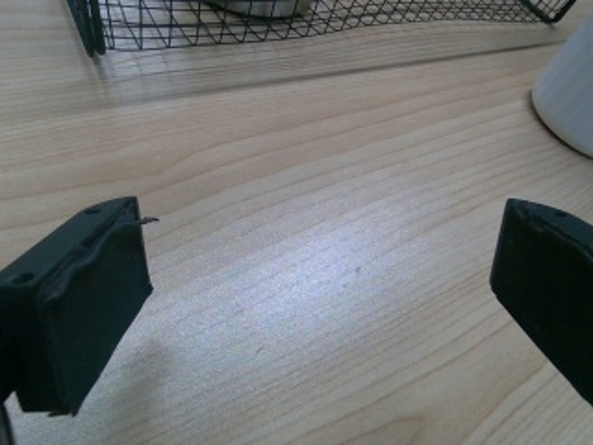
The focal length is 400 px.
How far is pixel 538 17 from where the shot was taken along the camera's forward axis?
0.345 m

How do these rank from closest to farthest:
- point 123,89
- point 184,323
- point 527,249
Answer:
1. point 527,249
2. point 184,323
3. point 123,89

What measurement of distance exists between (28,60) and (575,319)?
0.720 ft

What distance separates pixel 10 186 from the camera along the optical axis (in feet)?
0.468

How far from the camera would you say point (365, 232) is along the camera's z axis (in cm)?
16.9

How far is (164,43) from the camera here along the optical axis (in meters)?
0.205

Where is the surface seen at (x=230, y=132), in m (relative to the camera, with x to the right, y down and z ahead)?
(-0.030, -0.041, 0.182)

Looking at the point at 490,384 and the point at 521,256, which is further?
the point at 490,384

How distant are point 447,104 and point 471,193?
0.067 metres

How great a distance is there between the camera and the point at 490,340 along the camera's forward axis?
0.507 feet

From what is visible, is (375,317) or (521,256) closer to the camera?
(521,256)

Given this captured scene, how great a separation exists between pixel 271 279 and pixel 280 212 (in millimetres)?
30

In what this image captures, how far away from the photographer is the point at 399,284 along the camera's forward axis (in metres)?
0.159

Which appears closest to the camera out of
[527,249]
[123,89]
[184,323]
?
[527,249]

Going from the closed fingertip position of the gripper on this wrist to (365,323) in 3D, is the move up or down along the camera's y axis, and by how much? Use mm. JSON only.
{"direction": "down", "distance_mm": 35}

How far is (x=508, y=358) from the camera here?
15.2 centimetres

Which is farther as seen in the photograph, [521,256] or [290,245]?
[290,245]

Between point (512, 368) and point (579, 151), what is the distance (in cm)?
16.1

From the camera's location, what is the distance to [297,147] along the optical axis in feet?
0.614

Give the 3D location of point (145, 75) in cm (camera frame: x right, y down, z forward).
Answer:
(-7.2, -7.0, 19.0)

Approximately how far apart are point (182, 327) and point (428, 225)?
0.113 m

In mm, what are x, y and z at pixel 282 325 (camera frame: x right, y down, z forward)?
(-5, 35, 138)

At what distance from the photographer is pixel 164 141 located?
0.558ft

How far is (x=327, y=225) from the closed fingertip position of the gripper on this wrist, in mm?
55

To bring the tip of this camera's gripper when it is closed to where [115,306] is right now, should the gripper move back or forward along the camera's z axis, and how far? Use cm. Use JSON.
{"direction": "back", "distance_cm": 2.7}

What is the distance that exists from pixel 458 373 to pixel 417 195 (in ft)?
0.264

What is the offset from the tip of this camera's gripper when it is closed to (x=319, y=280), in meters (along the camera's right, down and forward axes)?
(-0.001, 0.020, 0.040)
